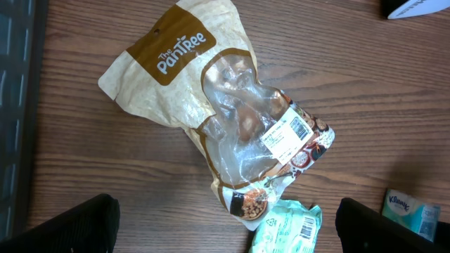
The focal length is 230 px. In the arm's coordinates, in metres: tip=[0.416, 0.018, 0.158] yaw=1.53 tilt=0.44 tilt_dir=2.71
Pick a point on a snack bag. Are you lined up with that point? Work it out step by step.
Snack bag: at (180, 81)
Where the gripper would land: (200, 153)
Gap right in the picture ≈ -0.020 m
Gap up in the picture ≈ 0.067 m
Picture right, in the arm's axes = (cos(yaw), sin(yaw)) = (cos(1.53), sin(1.53)) = (0.041, 0.999)
Picture up, in the arm's axes = (-sin(yaw), cos(yaw)) = (-0.999, 0.041)
Move = gap right · picture right + gap up · picture up = -0.020 · (0.041, 0.999) + 0.067 · (-0.999, 0.041) = (-0.068, -0.017) m
Goal = tip + move = (0.416, 0.018) + (-0.068, -0.017) = (0.348, 0.001) m
Length of the move = √((-0.068)² + (-0.017)²) = 0.070 m
Lined up (within 0.02 m)? 0.070 ≥ 0.02, so no
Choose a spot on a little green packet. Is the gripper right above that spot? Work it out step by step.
Little green packet: at (286, 234)
Where the gripper would land: (200, 153)
Gap right in the picture ≈ 0.098 m
Gap up in the picture ≈ -0.095 m
Picture right, in the arm's axes = (cos(yaw), sin(yaw)) = (cos(1.53), sin(1.53)) = (0.041, 0.999)
Picture up, in the arm's axes = (-sin(yaw), cos(yaw)) = (-0.999, 0.041)
Move = gap right · picture right + gap up · picture up = 0.098 · (0.041, 0.999) + (-0.095) · (-0.999, 0.041) = (0.099, 0.094) m
Goal = tip + move = (0.416, 0.018) + (0.099, 0.094) = (0.515, 0.112) m
Length of the move = √(0.099² + 0.094²) = 0.137 m
Lined up (within 0.02 m)? 0.137 ≥ 0.02, so no
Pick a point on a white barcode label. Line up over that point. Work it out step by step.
White barcode label: at (288, 135)
Where the gripper would land: (200, 153)
Gap right in the picture ≈ 0.088 m
Gap up in the picture ≈ 0.019 m
Picture right, in the arm's axes = (cos(yaw), sin(yaw)) = (cos(1.53), sin(1.53)) = (0.041, 0.999)
Picture up, in the arm's axes = (-sin(yaw), cos(yaw)) = (-0.999, 0.041)
Move = gap right · picture right + gap up · picture up = 0.088 · (0.041, 0.999) + 0.019 · (-0.999, 0.041) = (-0.015, 0.089) m
Goal = tip + move = (0.416, 0.018) + (-0.015, 0.089) = (0.401, 0.107) m
Length of the move = √((-0.015)² + 0.089²) = 0.090 m
Lined up to begin with (within 0.02 m)? 0.090 ≥ 0.02, so no
